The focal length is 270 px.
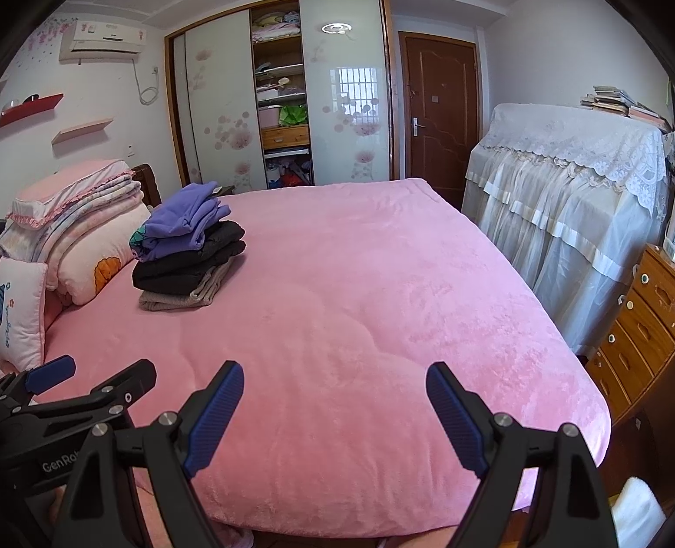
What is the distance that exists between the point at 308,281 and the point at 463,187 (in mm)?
2845

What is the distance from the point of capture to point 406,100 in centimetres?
236.0

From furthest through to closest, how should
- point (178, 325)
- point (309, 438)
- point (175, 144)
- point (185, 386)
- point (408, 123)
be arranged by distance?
point (408, 123), point (175, 144), point (178, 325), point (185, 386), point (309, 438)

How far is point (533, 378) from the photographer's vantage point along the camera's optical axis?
0.365 metres

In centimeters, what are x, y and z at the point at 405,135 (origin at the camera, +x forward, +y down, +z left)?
(256.8, -153.0, -74.5)

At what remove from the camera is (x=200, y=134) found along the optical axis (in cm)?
209.5

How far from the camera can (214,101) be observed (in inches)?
75.76

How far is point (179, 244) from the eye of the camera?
0.597m

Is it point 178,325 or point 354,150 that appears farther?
point 354,150

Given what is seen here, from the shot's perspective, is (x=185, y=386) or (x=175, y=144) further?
(x=175, y=144)

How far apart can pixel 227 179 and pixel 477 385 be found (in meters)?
2.627

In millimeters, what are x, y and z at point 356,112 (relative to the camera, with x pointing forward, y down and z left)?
(2045, -1441, -172)

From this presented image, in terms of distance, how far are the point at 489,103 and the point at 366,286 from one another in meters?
2.807

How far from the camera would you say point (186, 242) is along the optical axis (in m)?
0.598

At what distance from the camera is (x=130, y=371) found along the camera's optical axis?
0.107m

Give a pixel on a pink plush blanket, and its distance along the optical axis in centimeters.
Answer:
[355,317], 57.2 centimeters

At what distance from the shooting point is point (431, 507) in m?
0.233

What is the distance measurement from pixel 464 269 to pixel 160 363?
819 millimetres
